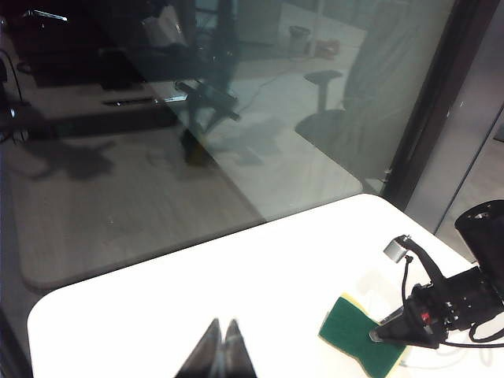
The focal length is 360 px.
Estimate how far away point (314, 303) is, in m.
0.57
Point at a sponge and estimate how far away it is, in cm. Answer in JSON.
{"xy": [358, 335], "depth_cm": 51.7}
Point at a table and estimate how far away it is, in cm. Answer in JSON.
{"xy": [198, 284], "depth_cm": 57.7}
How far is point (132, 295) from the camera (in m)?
0.55
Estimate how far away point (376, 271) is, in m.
0.65
